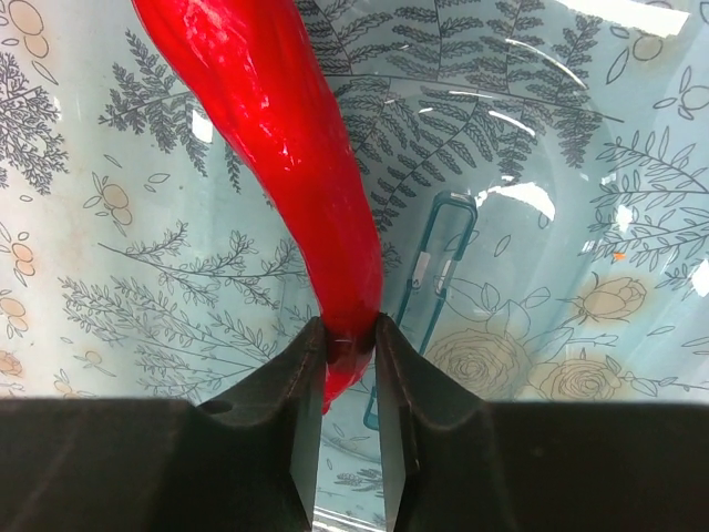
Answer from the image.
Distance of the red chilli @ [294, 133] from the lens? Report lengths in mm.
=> Somewhere near 98 millimeters.
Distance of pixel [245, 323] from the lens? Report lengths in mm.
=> Somewhere near 182 millimeters.
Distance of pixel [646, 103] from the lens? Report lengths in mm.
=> Somewhere near 117 millimeters.
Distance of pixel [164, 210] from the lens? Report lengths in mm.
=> Somewhere near 162 millimeters.
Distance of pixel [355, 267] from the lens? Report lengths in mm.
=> Somewhere near 118 millimeters.
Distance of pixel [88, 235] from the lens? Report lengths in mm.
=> Somewhere near 175 millimeters.
